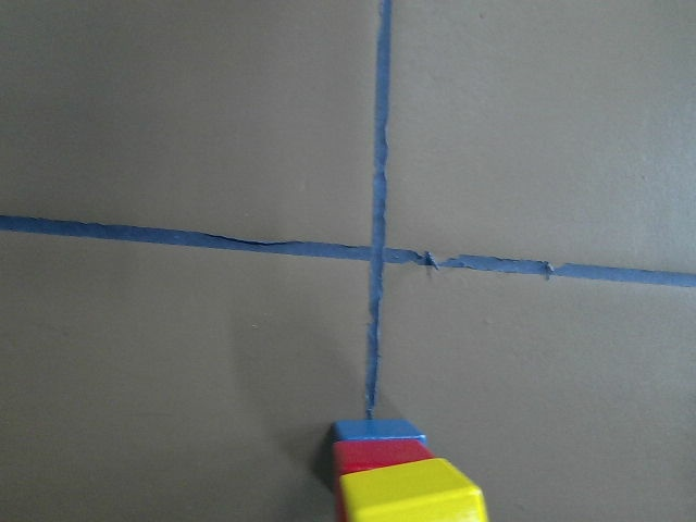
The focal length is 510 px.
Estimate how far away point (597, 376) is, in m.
0.361
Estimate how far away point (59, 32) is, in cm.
33.8
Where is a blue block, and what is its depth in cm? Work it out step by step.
Location: (377, 429)
Edges: (334, 428), (421, 432)
Size in pixels = sqrt((421 - 334)^2 + (432 - 428)^2) = 87 px
Physical size ≈ 5.3 cm
Distance from the camera = focal length * physical size / size in pixels = 510 * 5.3 / 87 = 31.1 cm
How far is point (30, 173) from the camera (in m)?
0.326
